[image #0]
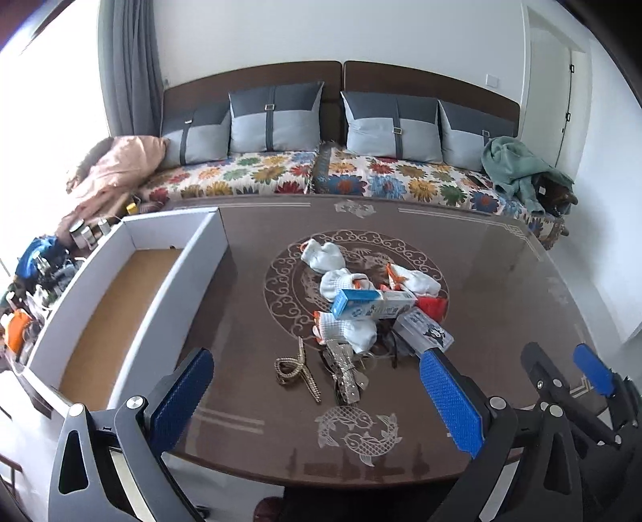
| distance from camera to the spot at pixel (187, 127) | 119.9 centimetres. |
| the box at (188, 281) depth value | 39.6 centimetres. |
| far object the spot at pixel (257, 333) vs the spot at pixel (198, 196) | The spot at pixel (198, 196). |
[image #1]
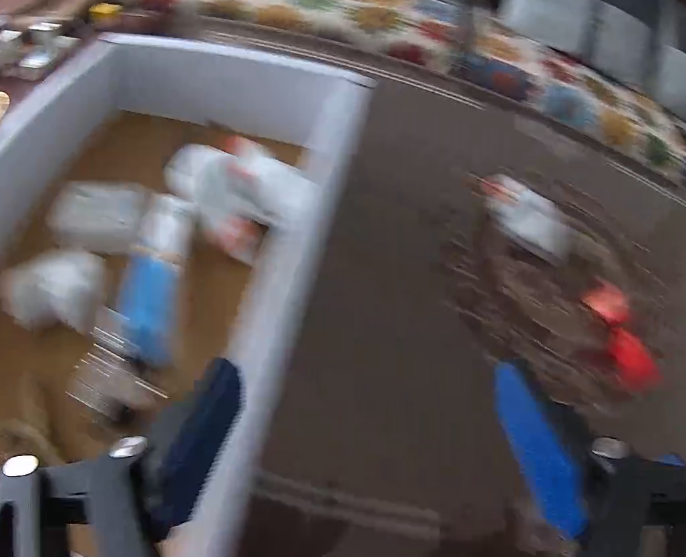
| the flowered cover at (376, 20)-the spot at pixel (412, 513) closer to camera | The spot at pixel (412, 513). |
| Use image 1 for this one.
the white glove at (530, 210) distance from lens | 40.0 centimetres. |
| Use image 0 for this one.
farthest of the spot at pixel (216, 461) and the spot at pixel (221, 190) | The spot at pixel (221, 190). |
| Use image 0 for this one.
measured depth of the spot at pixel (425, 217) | 64.5 centimetres. |
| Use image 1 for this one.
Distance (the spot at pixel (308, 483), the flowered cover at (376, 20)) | 99.5 centimetres. |
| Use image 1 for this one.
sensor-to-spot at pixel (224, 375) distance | 10.0 centimetres. |
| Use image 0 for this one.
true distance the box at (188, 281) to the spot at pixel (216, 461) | 29.7 centimetres. |
